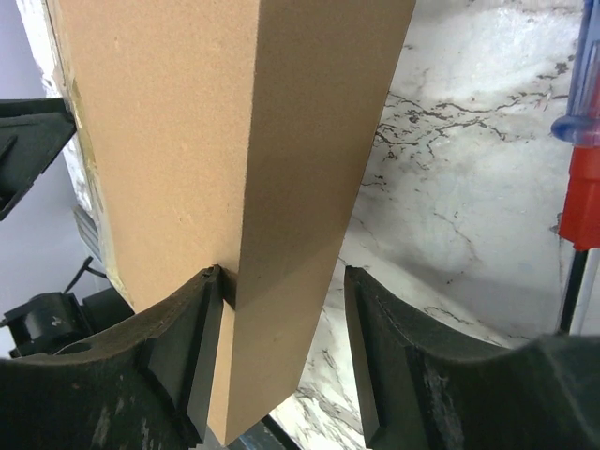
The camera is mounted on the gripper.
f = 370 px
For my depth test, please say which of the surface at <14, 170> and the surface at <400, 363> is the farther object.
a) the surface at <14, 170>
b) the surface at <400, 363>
a) the surface at <14, 170>
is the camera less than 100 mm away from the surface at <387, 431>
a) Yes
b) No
a) Yes
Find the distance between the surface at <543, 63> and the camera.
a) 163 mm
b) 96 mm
b) 96 mm
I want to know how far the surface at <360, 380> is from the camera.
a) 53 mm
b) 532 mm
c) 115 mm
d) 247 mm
c) 115 mm
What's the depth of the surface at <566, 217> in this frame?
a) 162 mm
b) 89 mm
b) 89 mm
